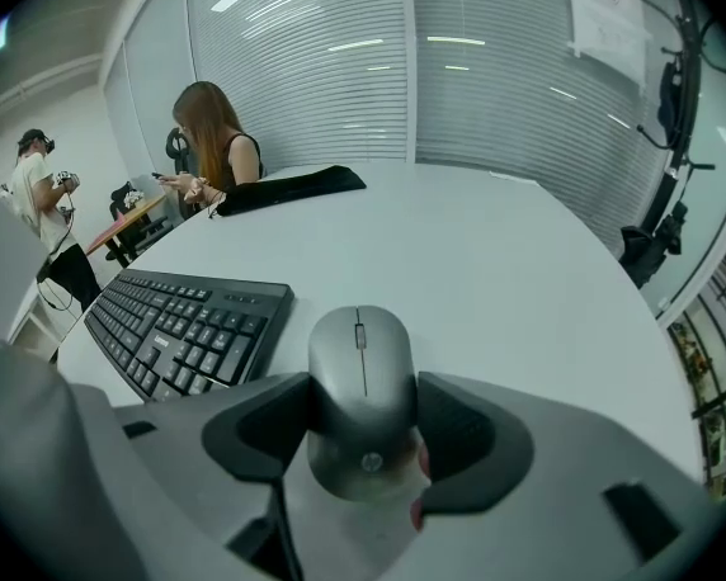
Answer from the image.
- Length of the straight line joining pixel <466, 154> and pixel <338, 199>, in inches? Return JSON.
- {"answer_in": 20.5}
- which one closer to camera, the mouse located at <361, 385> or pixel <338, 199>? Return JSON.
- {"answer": "mouse located at <361, 385>"}
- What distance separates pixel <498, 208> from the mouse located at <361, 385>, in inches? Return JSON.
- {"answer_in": 15.2}
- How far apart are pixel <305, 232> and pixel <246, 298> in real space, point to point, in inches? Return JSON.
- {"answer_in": 5.8}
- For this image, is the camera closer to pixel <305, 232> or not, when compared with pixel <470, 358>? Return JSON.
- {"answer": false}
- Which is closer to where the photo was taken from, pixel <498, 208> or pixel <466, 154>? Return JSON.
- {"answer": "pixel <498, 208>"}
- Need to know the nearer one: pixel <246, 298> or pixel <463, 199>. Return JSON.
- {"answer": "pixel <246, 298>"}
